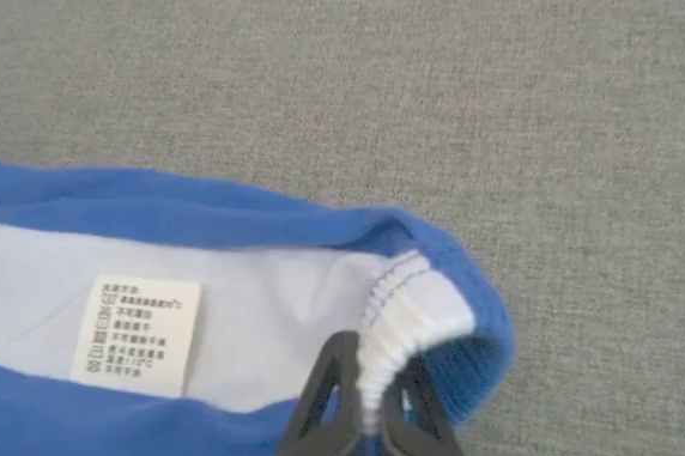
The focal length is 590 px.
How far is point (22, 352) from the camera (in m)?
0.142
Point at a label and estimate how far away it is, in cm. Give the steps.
Pixel: (139, 335)
Endpoints: (125, 390), (148, 277)
Apparent span = √((148 - 125)² + (390 - 277)²) = 115 px
Real span ≈ 2.7 cm
Distance = focal length · real span / apparent span = 590 · 2.7 / 115 = 13.9 cm
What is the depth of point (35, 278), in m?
0.149
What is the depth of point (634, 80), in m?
0.149
